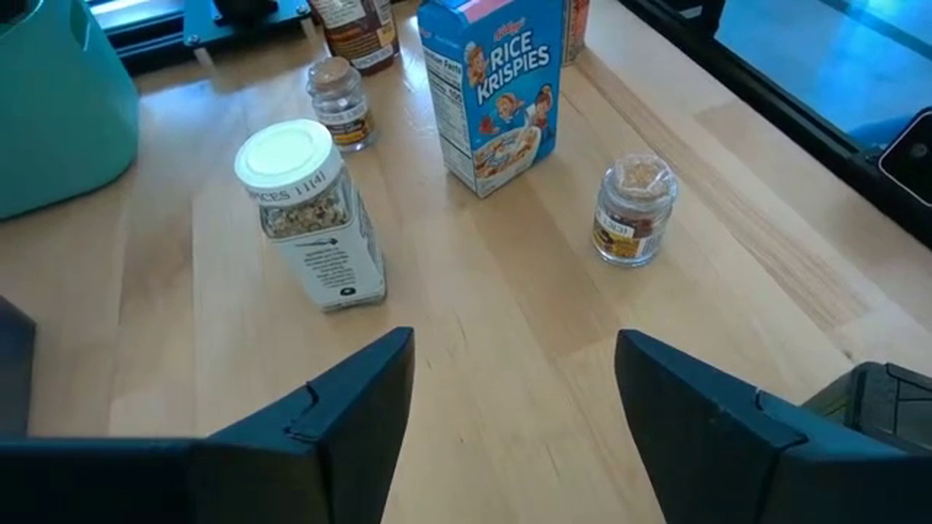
(1) If the white-capped spice jar at <293, 173> started tipping sideways toward the small spice jar at <638, 189>, which side of the white-capped spice jar at <293, 173>, left or right as the camera sees it, would need a brace?
Solution: Right.
(2) Put a dot at the midpoint of the small spice jar at <638, 189> and the white-capped spice jar at <293, 173>: is the white-capped spice jar at <293, 173> to the dot's right or left?
Solution: Left.
